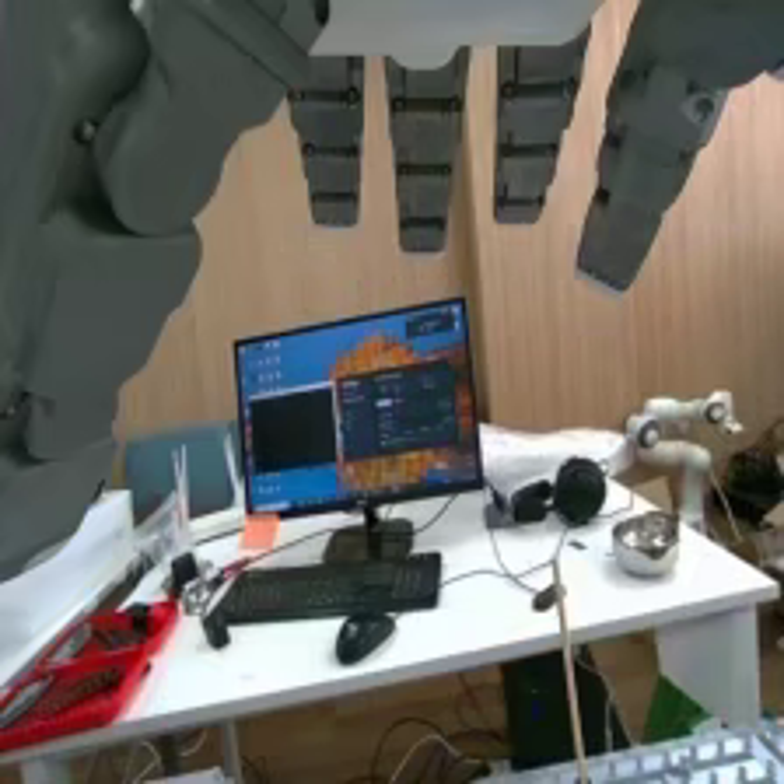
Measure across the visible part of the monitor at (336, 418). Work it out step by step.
Physical size ≈ 53.4 cm
Endpoints: (243, 427), (473, 405)
Size in the image = √((473 - 243)² + (427 - 405)²) = 231 px
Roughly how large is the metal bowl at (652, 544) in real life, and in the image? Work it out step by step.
Physical size ≈ 10.3 cm
Endpoints: (614, 544), (677, 544)
Size in the image = 677 - 614 = 63 px
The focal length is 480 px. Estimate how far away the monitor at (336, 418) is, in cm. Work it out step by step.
Depth = focal length × physical size / size in the image = 480 × 53.4 / 231 = 111.0 cm
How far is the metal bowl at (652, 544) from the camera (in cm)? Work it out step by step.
Depth = focal length × physical size / size in the image = 480 × 10.3 / 63 = 78.5 cm
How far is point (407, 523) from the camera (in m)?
1.154
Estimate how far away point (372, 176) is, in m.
2.722
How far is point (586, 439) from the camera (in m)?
1.206
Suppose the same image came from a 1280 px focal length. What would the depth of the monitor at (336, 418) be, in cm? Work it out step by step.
Depth = focal length × physical size / size in the image = 1280 × 53.4 / 231 = 295.9 cm
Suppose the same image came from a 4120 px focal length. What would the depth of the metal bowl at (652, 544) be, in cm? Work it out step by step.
Depth = focal length × physical size / size in the image = 4120 × 10.3 / 63 = 673.6 cm
